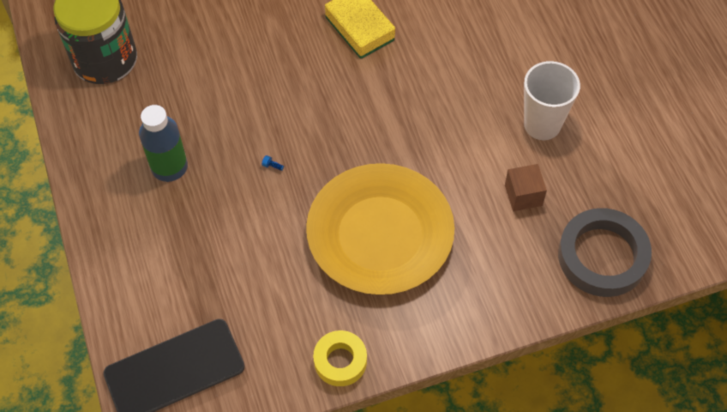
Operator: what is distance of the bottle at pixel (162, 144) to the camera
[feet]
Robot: 4.4 ft
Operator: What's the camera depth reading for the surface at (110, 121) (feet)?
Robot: 4.8 ft
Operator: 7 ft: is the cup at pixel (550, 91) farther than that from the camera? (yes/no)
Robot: no
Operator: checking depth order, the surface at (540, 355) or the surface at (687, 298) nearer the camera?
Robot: the surface at (687, 298)
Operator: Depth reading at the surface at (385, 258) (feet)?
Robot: 4.5 ft
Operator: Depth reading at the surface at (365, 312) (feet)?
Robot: 4.4 ft
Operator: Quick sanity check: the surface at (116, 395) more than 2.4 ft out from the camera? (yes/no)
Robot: yes
